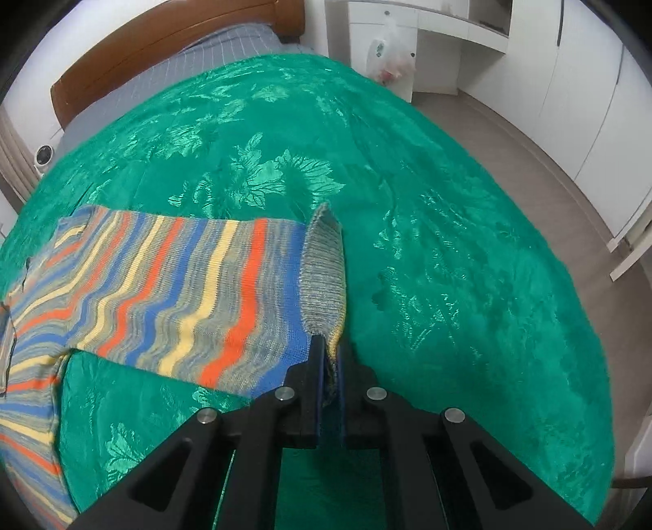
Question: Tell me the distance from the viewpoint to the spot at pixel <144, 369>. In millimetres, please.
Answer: about 114 millimetres

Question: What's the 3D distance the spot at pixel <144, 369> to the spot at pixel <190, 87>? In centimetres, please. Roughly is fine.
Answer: about 71 centimetres

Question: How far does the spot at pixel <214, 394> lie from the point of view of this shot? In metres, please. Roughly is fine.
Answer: about 0.11 metres

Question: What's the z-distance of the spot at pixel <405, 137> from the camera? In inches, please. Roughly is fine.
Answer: about 8 inches

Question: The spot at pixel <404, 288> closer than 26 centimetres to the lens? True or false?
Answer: true

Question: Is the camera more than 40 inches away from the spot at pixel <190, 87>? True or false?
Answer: false

